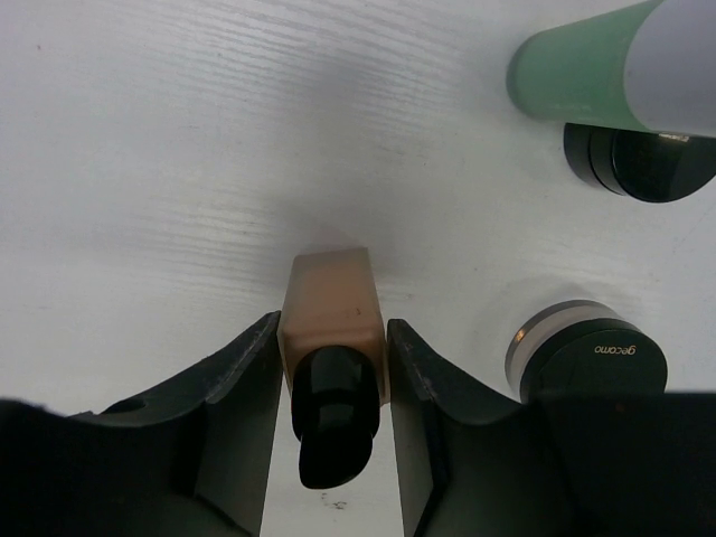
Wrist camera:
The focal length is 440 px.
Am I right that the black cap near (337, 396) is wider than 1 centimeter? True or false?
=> true
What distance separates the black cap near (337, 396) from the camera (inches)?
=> about 4.1 inches
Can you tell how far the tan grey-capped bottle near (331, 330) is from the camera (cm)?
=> about 12.3 centimeters
